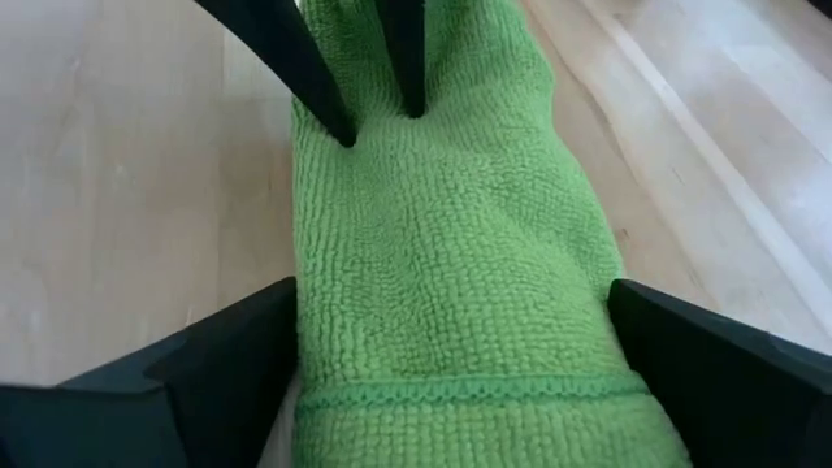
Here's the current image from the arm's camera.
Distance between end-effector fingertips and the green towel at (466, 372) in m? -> 0.028m
